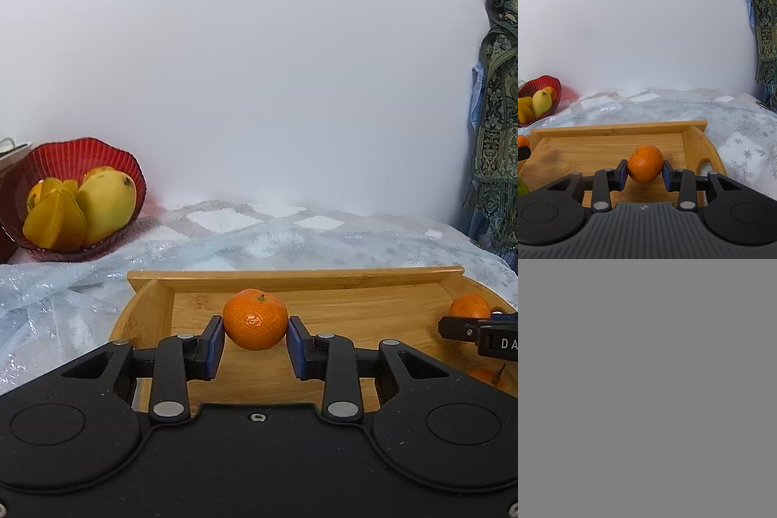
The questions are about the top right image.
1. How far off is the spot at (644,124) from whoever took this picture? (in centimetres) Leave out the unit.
24.6
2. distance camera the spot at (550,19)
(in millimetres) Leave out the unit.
352
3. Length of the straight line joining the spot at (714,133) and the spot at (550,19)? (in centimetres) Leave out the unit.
65.4
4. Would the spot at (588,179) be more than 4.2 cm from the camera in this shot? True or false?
true
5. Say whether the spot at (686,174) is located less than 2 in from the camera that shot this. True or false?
false
